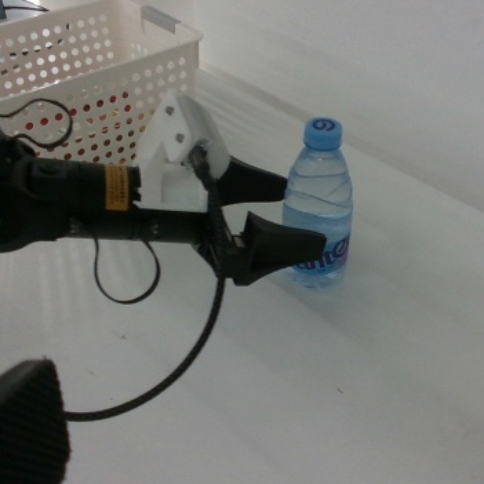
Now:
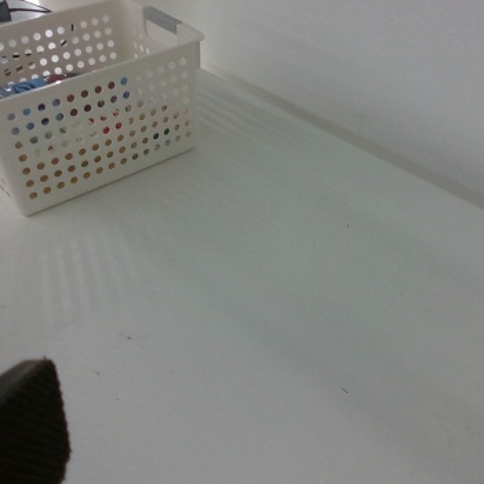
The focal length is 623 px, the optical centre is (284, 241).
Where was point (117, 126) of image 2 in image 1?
[116, 126]
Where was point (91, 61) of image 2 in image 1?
[88, 61]
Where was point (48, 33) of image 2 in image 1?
[45, 33]
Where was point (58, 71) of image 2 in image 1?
[55, 70]
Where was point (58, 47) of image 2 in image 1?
[55, 46]
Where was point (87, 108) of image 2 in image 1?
[86, 108]
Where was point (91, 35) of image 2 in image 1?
[88, 34]
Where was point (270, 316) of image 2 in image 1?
[268, 316]
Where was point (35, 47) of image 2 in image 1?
[31, 46]
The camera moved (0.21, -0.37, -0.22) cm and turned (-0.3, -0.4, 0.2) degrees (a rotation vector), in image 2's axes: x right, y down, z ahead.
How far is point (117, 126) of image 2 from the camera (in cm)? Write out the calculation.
Same point in image 1: (116, 126)
Lens distortion: small
Corrected for the turn = (116, 126) rotated by (0.3, 0.4, -0.2) degrees = (120, 123)
Shift in x = 120 − 117 = 3 px, too small to triangulate
Depth ≈ 69.2 cm
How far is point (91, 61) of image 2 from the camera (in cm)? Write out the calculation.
Same point in image 1: (88, 61)
Lens distortion: small
Corrected for the turn = (88, 61) rotated by (0.3, 0.4, -0.2) degrees = (92, 59)
Shift in y = 59 − 61 = -2 px, too small to triangulate
Depth ≈ 82.8 cm
